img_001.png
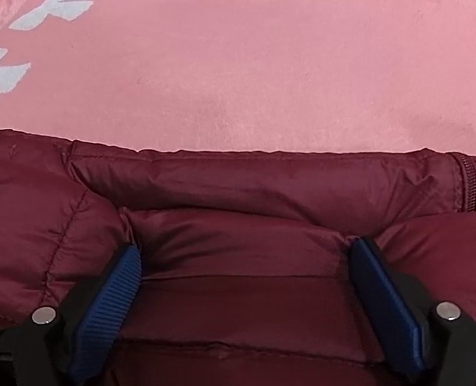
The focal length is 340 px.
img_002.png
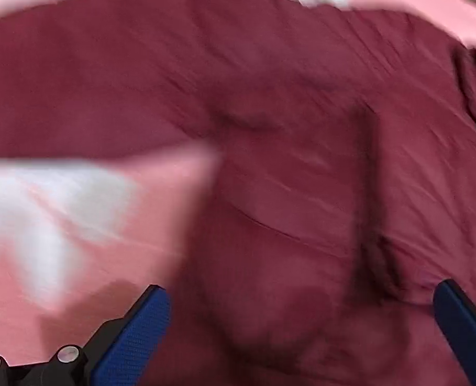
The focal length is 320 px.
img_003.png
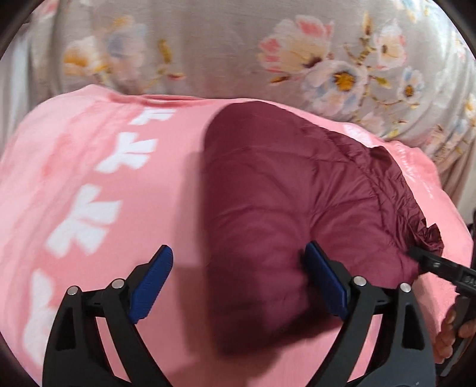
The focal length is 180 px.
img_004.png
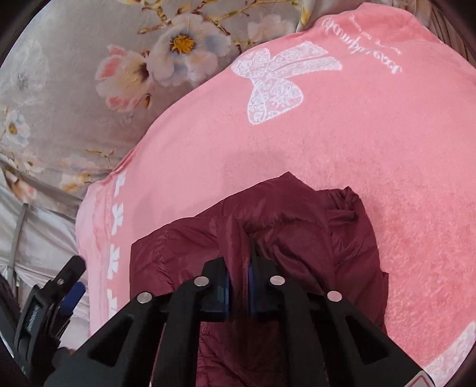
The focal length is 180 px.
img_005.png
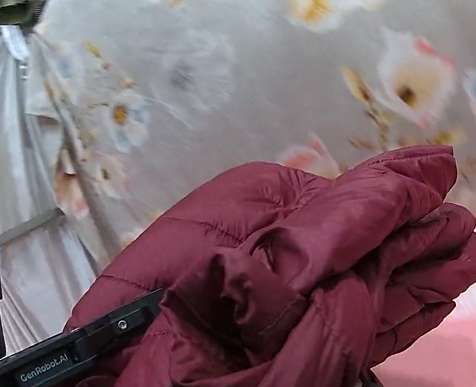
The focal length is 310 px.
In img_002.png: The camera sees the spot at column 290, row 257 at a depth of 0.133 m.
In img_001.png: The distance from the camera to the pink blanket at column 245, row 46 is 0.223 m.
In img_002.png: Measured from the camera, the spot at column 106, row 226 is 0.136 m away.
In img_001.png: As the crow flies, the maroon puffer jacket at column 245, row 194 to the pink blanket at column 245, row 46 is 0.148 m.
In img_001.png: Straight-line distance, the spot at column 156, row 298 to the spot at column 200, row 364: 0.030 m.
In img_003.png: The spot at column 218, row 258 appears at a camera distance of 0.113 m.
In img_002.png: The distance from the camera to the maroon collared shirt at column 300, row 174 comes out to 0.154 m.
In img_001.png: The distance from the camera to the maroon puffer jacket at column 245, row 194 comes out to 0.118 m.
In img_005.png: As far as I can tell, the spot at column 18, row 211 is 0.767 m from the camera.
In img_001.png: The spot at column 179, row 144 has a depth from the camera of 0.175 m.
